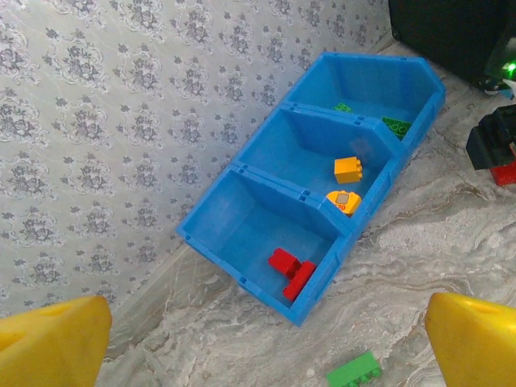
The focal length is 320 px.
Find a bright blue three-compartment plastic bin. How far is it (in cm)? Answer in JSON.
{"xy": [266, 205], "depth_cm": 58.9}
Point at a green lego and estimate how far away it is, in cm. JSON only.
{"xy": [360, 370], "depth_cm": 37.8}
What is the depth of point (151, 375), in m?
0.525
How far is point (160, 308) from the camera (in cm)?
59.5
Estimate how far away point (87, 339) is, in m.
0.083
